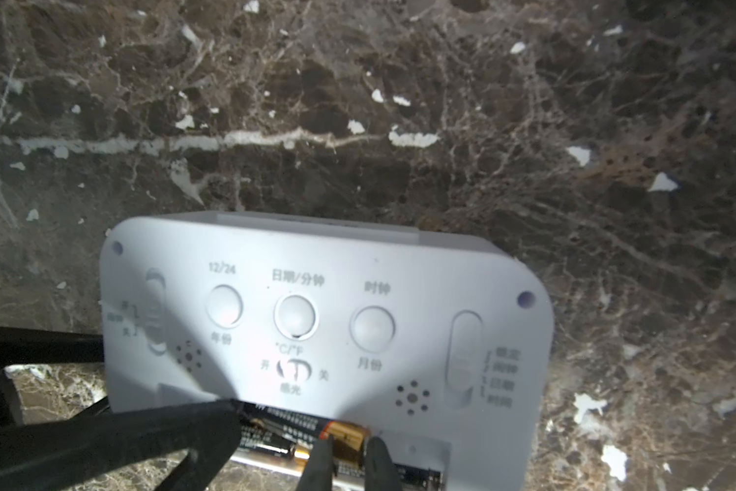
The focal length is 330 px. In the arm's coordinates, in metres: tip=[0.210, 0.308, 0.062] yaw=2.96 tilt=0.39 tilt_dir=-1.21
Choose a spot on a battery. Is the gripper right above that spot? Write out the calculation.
Battery: at (341, 432)
Spot straight below the gripper: (347, 452)
Error right in the image ≈ -0.002 m
Error up in the image ≈ 0.006 m
Image right, in the arm's axes = (cos(yaw), sin(yaw)) = (cos(2.96), sin(2.96)) = (-0.984, 0.181)
Image up, in the arm's axes = (-sin(yaw), cos(yaw)) = (-0.181, -0.984)
Move = error right × image right + error up × image up = -0.002 × (-0.984, 0.181) + 0.006 × (-0.181, -0.984) = (0.001, -0.006) m
New position = tip + move = (0.210, 0.308) + (0.001, -0.006) = (0.211, 0.302) m
Length of the move = √(0.001² + (-0.006)²) = 0.006 m
Lined up (within 0.02 m)? 0.006 < 0.02, so yes
